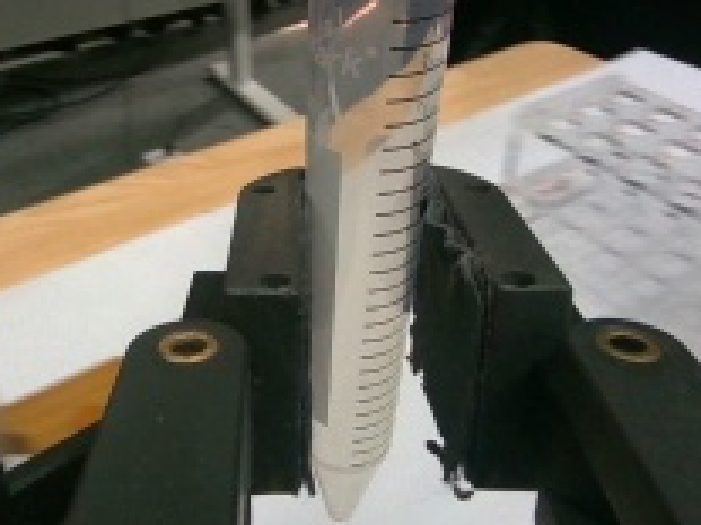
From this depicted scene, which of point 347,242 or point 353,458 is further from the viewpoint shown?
point 353,458

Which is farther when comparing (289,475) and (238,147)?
(238,147)

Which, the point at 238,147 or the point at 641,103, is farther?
the point at 238,147

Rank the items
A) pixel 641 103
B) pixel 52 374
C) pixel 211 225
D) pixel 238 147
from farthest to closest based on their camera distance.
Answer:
pixel 238 147 > pixel 211 225 > pixel 641 103 > pixel 52 374

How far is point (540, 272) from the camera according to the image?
0.076 metres

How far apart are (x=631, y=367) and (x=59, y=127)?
6.098 feet

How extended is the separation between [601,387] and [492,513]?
0.222m

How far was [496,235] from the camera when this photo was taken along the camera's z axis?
3.24 inches

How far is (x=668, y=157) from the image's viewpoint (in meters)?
0.336

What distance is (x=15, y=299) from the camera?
35.2 centimetres

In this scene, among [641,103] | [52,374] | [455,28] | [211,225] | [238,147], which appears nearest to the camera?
[52,374]

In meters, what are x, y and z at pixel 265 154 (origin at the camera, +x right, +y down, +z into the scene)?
(-0.059, -0.075, 0.503)

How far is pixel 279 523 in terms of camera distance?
0.872 ft

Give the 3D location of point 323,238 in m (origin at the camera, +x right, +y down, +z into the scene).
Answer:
(-0.003, -0.003, 0.089)

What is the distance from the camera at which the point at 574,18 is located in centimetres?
144.1

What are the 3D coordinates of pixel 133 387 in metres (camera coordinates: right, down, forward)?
(-0.019, 0.011, 0.063)

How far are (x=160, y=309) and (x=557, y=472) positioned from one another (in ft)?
0.960

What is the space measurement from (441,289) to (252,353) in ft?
0.081

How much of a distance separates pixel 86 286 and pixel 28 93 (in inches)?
68.64

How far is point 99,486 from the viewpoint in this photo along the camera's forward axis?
54 mm

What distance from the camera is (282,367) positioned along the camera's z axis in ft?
0.252

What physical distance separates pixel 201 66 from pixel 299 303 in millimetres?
2085

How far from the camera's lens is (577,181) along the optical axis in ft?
1.303
